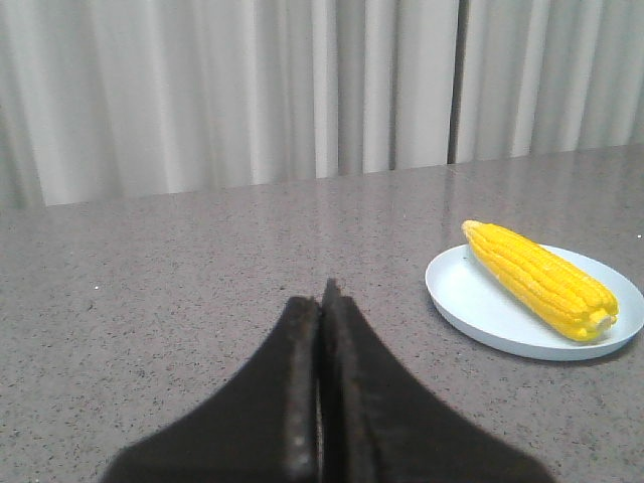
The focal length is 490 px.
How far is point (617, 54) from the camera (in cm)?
91.7
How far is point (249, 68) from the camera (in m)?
0.745
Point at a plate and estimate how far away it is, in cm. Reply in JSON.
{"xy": [468, 296], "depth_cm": 46.3}
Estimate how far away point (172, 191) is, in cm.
78.2
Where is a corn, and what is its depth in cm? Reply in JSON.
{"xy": [561, 294], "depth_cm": 39.8}
